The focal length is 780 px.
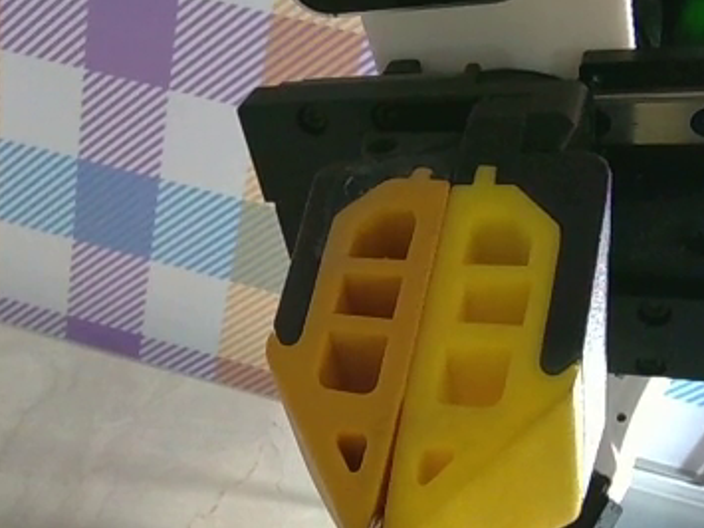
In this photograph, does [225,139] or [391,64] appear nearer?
[391,64]

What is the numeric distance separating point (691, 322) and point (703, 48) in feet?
0.176

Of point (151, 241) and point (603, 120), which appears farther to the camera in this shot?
point (151, 241)

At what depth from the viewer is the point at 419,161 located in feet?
0.462

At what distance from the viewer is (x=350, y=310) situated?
0.131 m

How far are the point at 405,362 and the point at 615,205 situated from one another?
6.4 cm

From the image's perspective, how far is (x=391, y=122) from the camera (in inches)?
6.19

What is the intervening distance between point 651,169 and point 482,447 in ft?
0.239

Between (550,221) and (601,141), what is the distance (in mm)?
36

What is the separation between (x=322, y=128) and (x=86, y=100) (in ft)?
2.263

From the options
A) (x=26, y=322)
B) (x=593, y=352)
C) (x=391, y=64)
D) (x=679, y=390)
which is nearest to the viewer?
(x=593, y=352)

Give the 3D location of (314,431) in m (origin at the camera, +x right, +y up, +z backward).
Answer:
(-0.006, -0.026, -0.117)

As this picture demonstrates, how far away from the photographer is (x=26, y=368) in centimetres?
71.4

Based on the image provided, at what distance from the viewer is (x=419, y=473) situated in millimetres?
110

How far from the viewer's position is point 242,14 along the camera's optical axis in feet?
2.420

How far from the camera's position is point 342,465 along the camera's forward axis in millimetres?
113

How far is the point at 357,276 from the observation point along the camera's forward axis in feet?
0.425

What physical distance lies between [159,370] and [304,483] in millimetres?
208

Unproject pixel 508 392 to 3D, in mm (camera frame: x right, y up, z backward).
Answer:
(23, -19, -112)

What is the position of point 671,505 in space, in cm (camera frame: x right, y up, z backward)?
(30.6, -23.0, -72.3)

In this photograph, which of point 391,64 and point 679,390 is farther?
point 679,390

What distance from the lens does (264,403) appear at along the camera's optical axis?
29.26 inches

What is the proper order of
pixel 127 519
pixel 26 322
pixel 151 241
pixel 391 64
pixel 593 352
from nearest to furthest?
pixel 593 352
pixel 391 64
pixel 127 519
pixel 151 241
pixel 26 322
